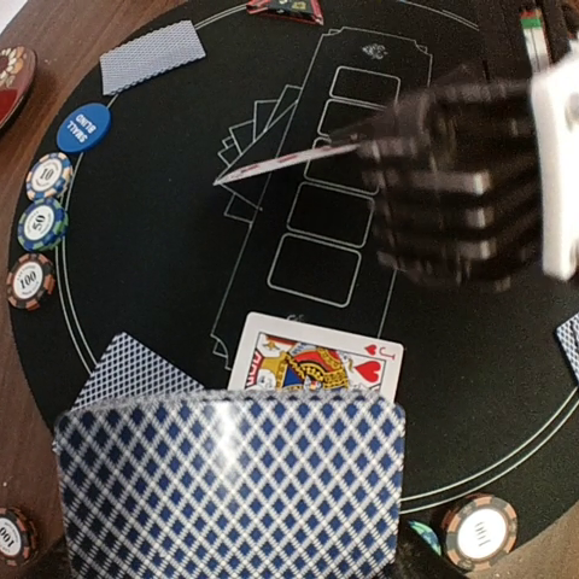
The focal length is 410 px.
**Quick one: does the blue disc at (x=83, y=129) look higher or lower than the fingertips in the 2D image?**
In the 2D image, the blue disc at (x=83, y=129) appears higher than the fingertips.

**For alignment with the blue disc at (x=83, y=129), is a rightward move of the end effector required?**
No.

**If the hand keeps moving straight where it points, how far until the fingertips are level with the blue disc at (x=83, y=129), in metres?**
Only counting the approach direction, the blue disc at (x=83, y=129) is forward of the fingertip plane by 0.247 m.

